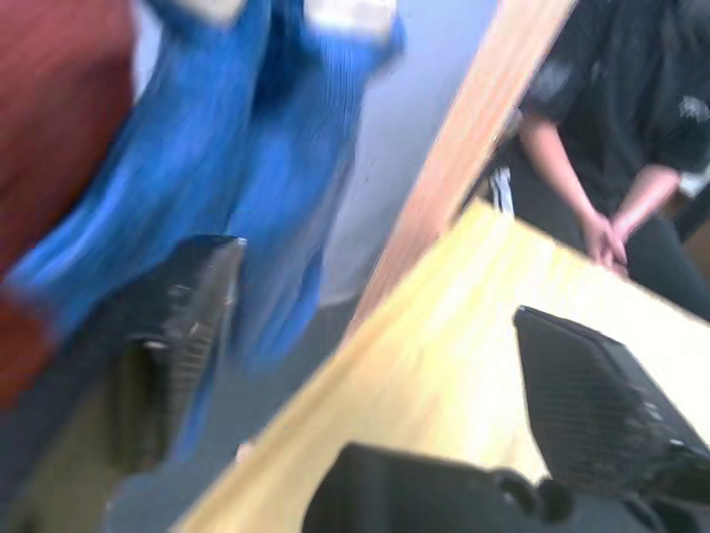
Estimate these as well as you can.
Query: The point at <367, 392> is it farther from camera than the point at <607, 53>? Reply YES or NO.
Result: NO.
Query: From where the camera is, is the point at <596, 176> the more distant one compared to the point at <591, 409>? Reply YES or NO.
Result: YES.
Query: What depth would a depth sensor at the camera report for the point at <176, 359>?
Result: About 70mm.
Query: Tell me how far it is between the point at <176, 359> and the point at <607, 53>.
Result: About 1068mm.
Query: Has the point at <158, 391> got more than 100mm of space between it and the camera? Reply YES or NO.
Result: NO.
Query: Let me know the depth of the point at <647, 475>.
Result: About 69mm.
Query: Judging from the image, how far is the point at <596, 176> from the point at <158, 391>?
Result: About 1074mm.
Query: Between the point at <367, 392> and the point at <591, 409>, how far is it?
Result: About 176mm.
